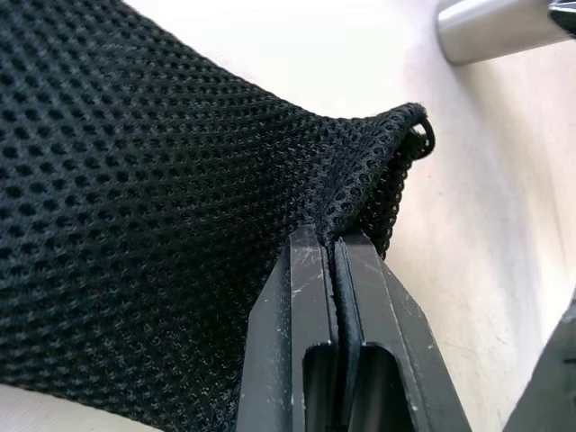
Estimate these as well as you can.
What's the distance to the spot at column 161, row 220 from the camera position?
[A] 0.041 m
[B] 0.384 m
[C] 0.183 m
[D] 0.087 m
[D]

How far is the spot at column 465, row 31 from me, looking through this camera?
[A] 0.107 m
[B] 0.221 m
[B]

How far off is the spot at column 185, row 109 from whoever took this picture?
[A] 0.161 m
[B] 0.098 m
[B]

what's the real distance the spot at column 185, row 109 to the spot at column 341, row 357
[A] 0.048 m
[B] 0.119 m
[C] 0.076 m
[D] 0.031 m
[C]

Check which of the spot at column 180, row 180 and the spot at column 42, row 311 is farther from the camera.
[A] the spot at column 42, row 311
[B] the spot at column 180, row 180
[B]

